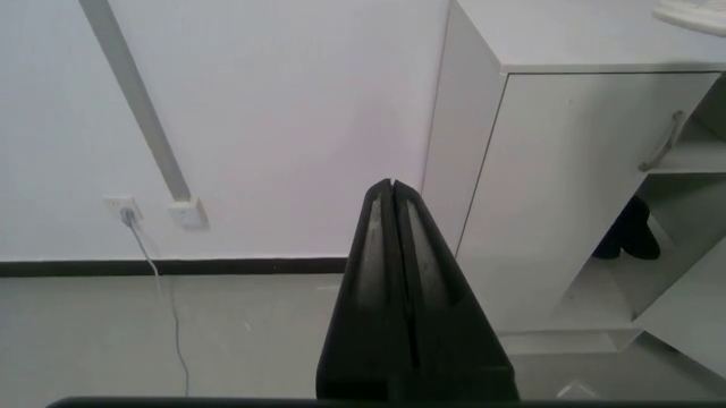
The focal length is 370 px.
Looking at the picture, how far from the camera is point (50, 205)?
0.76 meters

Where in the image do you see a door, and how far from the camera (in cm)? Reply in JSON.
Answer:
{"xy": [568, 193], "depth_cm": 46.2}

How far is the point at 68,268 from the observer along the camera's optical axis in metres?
0.89

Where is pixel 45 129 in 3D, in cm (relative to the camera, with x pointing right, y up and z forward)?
(-55.1, 13.8, 63.9)

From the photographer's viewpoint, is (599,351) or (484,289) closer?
(484,289)

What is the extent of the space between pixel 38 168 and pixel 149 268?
31.8 centimetres

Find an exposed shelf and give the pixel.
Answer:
[692,161]

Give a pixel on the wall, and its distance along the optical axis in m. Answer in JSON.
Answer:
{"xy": [284, 115], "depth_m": 0.638}

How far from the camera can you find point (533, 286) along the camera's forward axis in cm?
61.6

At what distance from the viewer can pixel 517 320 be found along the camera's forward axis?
0.71 metres

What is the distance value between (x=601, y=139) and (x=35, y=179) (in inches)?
37.62

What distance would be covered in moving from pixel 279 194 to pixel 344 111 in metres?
0.23

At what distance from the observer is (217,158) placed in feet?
2.27

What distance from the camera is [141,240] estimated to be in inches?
33.10

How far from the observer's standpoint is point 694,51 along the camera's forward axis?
1.190 feet

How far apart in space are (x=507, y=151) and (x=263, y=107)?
0.41m

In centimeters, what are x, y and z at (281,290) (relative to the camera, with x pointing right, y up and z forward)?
(-19.1, -20.3, 90.5)

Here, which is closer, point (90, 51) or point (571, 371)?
point (90, 51)

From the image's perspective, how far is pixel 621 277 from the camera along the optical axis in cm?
77.0

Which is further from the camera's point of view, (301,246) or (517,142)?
(301,246)
